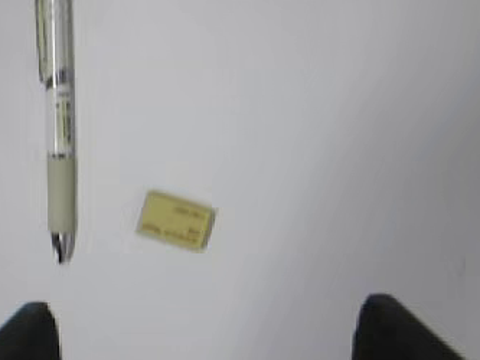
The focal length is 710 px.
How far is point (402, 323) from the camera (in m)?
0.106
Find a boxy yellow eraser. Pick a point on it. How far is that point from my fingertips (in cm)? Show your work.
Where the fingertips would meet: at (207, 352), depth ~ 12.1 cm
Boxy yellow eraser: at (178, 222), depth ~ 33.0 cm
Forward = object depth - fingertip depth = 33.0 - 12.1 = 20.9 cm
Right of the fingertips ~ -1.6 cm
Down from the fingertips ~ -1.7 cm
Total distance = sqrt(forward**2 + right**2 + down**2) = sqrt(20.9**2 + (-1.6)**2 + (-1.7)**2) = 21.0 cm
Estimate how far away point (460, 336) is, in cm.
34.3
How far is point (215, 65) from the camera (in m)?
0.330
